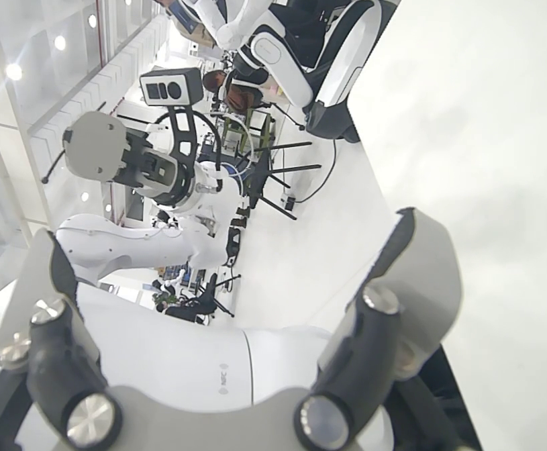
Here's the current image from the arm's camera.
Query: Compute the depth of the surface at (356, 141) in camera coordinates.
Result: Approx. 2.00 m.
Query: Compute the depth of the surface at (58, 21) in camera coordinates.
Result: Approx. 3.85 m.
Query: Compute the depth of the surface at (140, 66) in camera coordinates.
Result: Approx. 5.62 m.
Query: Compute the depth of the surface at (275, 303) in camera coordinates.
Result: Approx. 3.02 m.
